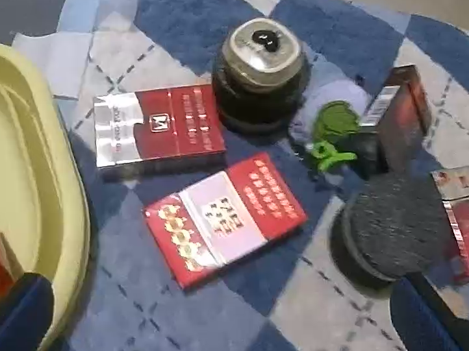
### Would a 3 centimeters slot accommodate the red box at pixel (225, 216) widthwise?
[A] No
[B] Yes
A

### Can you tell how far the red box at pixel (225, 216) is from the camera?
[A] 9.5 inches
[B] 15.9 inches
A

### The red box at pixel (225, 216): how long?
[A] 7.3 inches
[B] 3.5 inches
B

